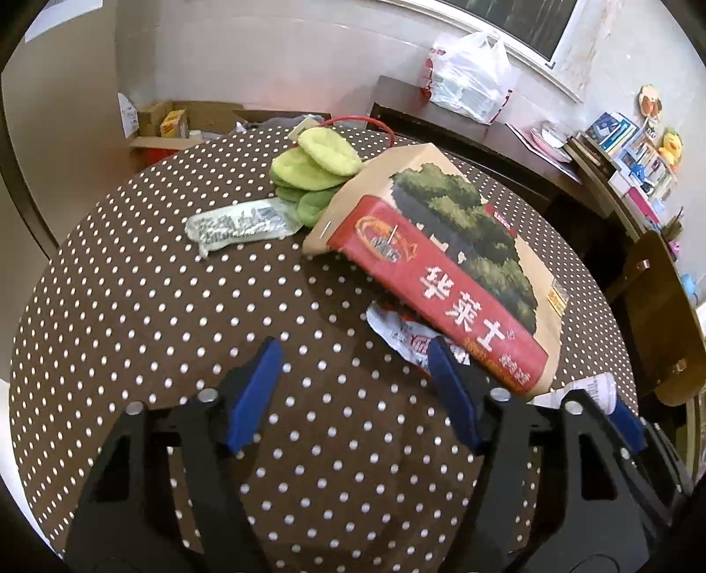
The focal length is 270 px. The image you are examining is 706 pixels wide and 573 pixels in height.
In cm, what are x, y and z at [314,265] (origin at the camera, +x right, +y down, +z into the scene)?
(-2.3, -0.4, 15.6)

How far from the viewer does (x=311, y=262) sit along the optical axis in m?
0.157

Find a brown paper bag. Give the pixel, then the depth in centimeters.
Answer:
(445,247), 12.9 centimeters

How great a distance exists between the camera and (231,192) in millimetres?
174

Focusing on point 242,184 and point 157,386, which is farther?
point 242,184

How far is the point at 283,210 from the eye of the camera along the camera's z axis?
170 millimetres

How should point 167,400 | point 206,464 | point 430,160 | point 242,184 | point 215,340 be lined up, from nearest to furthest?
point 206,464 < point 167,400 < point 215,340 < point 430,160 < point 242,184

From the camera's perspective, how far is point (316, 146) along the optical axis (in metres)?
0.146

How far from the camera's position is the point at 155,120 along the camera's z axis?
72.7cm

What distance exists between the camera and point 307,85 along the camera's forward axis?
32.17 inches

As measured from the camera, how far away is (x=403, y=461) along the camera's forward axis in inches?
4.07

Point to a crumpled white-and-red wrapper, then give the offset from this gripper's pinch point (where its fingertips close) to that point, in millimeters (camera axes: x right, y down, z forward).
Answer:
(406, 335), offset (27, -3, 6)

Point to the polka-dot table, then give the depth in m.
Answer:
[177, 309], 0.118 m

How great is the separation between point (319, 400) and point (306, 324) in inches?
1.53

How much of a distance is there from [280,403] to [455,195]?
0.472ft

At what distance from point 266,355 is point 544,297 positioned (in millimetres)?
158

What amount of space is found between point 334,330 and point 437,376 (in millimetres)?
57

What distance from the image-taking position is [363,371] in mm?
127

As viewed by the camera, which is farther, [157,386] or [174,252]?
[174,252]

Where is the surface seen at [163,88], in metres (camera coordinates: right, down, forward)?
(-0.845, -0.814, 0.761)

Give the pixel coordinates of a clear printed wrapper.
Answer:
(238, 225)
